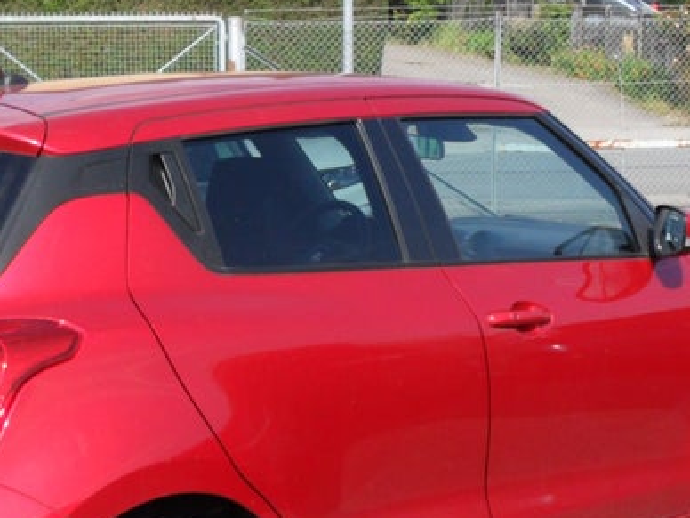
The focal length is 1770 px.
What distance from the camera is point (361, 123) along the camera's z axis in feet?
16.4

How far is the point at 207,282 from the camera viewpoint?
4.40 metres

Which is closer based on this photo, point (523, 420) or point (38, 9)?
point (523, 420)

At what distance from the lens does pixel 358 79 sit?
17.2 feet

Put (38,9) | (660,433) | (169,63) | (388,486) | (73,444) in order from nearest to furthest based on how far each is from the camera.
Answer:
1. (73,444)
2. (388,486)
3. (660,433)
4. (169,63)
5. (38,9)

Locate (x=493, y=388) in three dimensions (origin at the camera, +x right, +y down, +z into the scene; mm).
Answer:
(415, 363, 4947)

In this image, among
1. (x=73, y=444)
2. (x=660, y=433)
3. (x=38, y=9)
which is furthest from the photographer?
(x=38, y=9)

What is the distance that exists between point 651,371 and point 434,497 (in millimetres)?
997

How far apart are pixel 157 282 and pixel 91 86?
89 cm

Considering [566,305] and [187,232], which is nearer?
[187,232]

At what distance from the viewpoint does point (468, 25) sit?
22.0 meters

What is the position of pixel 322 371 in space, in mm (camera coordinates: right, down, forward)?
(-57, 286, 4510)

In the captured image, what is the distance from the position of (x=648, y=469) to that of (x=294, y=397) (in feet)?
5.12

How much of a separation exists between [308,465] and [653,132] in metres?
20.0

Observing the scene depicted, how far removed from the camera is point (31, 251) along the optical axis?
414 centimetres

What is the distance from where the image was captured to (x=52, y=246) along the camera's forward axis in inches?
164

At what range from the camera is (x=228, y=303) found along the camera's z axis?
4398 millimetres

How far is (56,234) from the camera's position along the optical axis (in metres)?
4.18

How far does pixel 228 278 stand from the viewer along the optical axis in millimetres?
4448

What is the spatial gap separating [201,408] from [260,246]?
0.54 m

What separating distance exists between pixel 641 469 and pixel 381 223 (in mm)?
1264

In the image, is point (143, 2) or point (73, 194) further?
point (143, 2)

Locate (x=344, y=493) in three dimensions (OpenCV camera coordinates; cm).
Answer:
(0, 61, 458)
